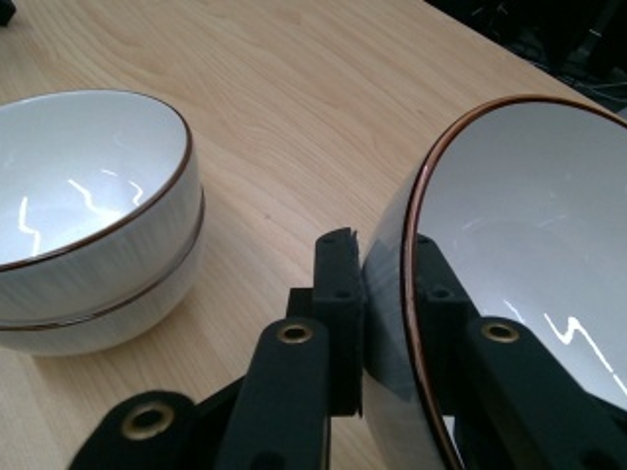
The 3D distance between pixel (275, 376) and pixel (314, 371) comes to 0.5 cm.
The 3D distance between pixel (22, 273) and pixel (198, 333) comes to 10.7 cm.
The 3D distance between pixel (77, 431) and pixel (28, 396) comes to 3.0 cm.
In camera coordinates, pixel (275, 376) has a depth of 5.9 cm.
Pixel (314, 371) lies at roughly 6.0 cm from the camera.
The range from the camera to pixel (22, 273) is 13.4 cm.
